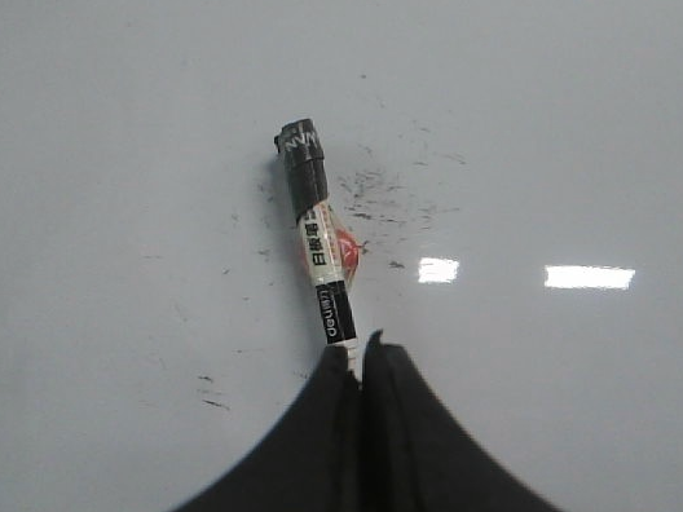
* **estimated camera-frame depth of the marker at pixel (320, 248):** 30.0 cm
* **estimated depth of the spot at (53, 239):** 33.3 cm
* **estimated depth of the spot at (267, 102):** 33.4 cm
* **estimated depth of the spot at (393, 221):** 32.7 cm
